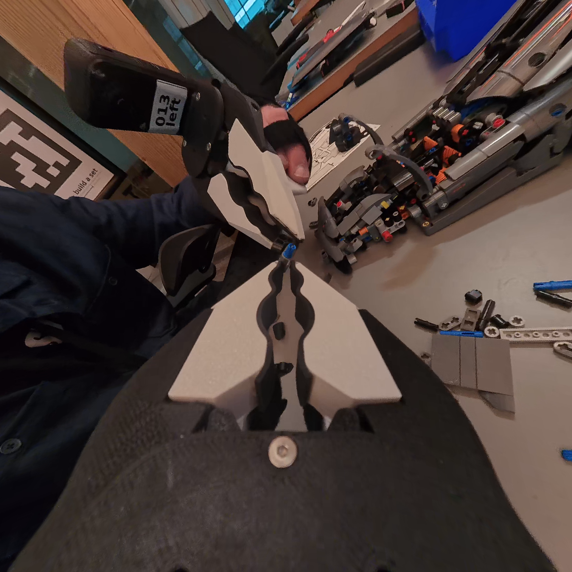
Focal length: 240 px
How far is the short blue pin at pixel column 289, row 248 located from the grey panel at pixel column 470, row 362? 13.4cm
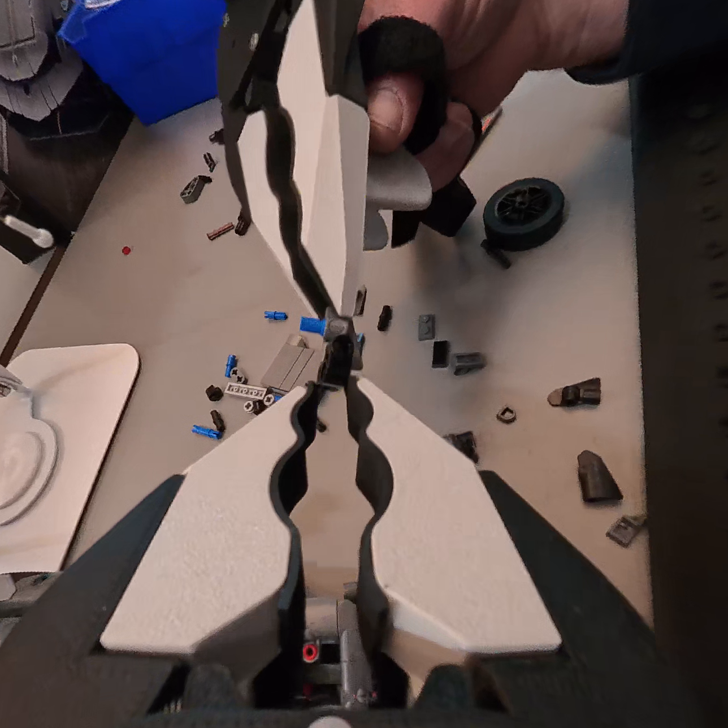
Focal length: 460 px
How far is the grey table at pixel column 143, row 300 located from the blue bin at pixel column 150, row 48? 26.6cm
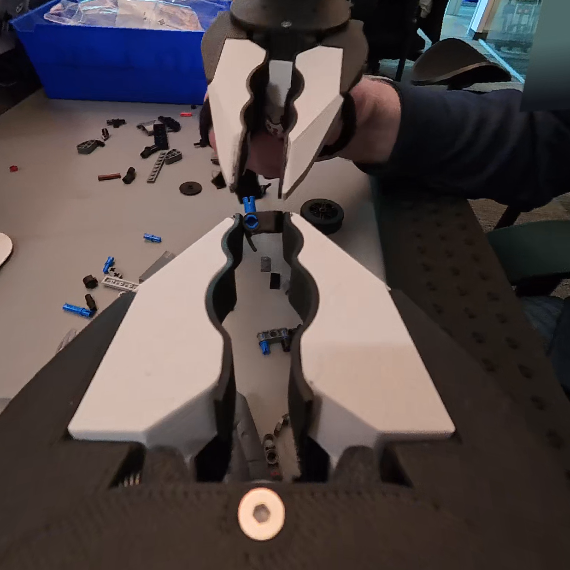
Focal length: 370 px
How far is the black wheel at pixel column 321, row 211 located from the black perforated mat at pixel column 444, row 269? 12.4cm
